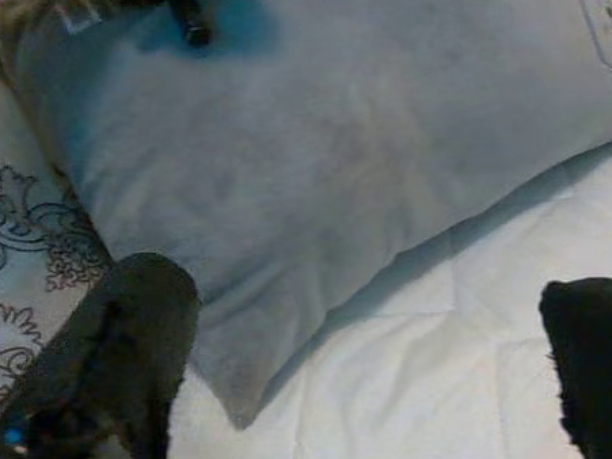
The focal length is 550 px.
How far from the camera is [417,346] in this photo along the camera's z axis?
0.998ft

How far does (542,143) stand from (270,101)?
0.189m

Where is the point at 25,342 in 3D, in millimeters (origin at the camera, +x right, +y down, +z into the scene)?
(-151, 61, 299)

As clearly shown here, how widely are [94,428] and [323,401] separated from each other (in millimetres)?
247

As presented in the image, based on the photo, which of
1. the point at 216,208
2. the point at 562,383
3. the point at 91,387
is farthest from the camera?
the point at 216,208

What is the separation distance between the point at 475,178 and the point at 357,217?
0.290ft

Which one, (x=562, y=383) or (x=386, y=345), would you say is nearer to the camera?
(x=562, y=383)

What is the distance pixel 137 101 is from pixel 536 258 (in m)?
0.247

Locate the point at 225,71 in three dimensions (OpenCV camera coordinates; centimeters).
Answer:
(-4.0, -7.9, 28.0)

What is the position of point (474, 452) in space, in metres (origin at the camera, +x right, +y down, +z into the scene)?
(0.079, 0.104, 0.250)

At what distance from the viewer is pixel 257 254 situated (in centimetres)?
28.1

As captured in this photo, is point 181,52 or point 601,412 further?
point 181,52

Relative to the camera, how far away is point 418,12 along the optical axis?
0.303 m

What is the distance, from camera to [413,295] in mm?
334

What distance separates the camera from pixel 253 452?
28.9 cm

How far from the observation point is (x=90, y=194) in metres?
0.291

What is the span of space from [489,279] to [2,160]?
0.297m

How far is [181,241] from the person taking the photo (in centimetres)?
27.6

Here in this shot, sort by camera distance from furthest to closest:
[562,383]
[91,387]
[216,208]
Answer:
[216,208] → [562,383] → [91,387]

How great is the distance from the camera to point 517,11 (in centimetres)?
32.5

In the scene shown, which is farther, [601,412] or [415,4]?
[415,4]

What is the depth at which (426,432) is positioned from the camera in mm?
264

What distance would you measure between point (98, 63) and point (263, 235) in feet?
0.409
